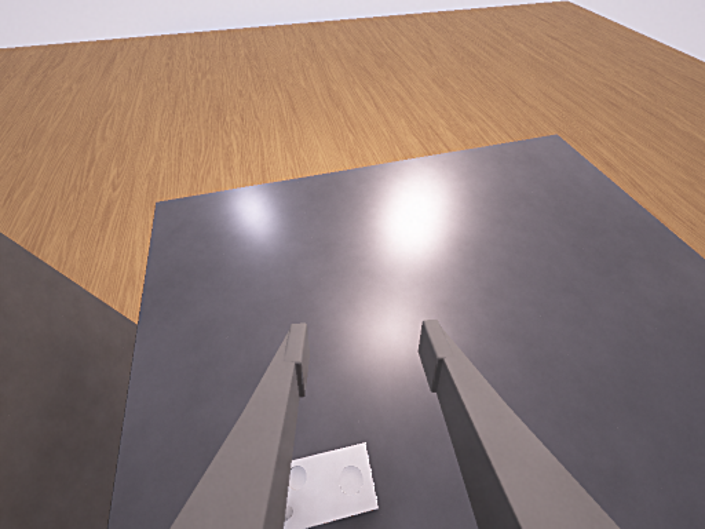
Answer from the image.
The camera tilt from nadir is 35°.
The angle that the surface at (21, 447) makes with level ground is 90°.
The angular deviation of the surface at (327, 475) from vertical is 90°.
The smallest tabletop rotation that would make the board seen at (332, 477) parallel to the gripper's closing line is 10°.
